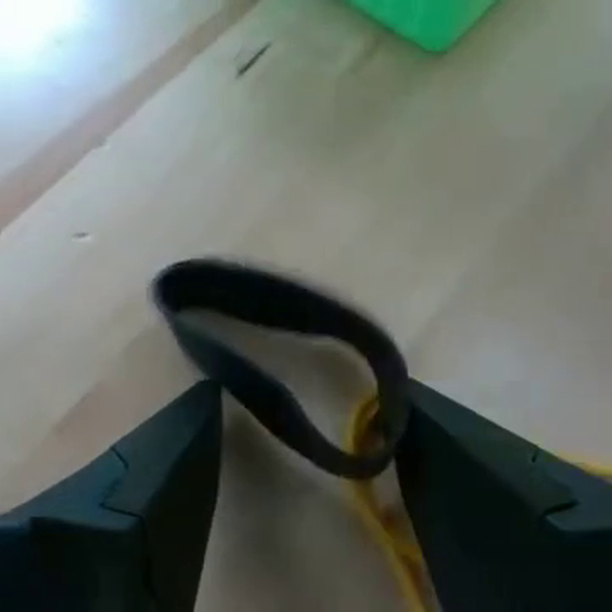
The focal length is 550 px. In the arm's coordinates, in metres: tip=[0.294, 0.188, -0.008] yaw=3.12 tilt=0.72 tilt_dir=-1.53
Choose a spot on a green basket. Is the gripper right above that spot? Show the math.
Green basket: at (434, 31)
Where the gripper would land: (312, 407)
Error right in the image: about 0.031 m
Error up in the image: about 0.087 m
Image right, in the arm's axes = (cos(yaw), sin(yaw)) = (cos(3.12), sin(3.12)) = (-1.000, 0.022)
Image up, in the arm's axes = (-sin(yaw), cos(yaw)) = (-0.022, -1.000)
Move = error right * image right + error up * image up = 0.031 * (-1.000, 0.022) + 0.087 * (-0.022, -1.000) = (-0.033, -0.086) m
New position = tip + move = (0.294, 0.188) + (-0.033, -0.086) = (0.261, 0.102) m
Distance to move = sqrt((-0.033)^2 + (-0.086)^2) = 0.092 m
Lined up (within 0.02 m)? 0.092 >= 0.02, so no
